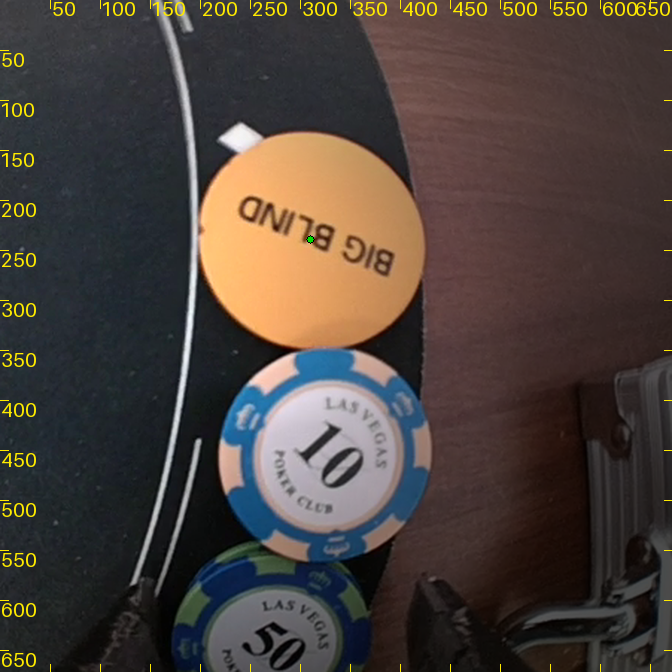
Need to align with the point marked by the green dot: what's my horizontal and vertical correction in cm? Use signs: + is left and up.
-0.4, +6.4
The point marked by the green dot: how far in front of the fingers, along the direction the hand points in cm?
4.1
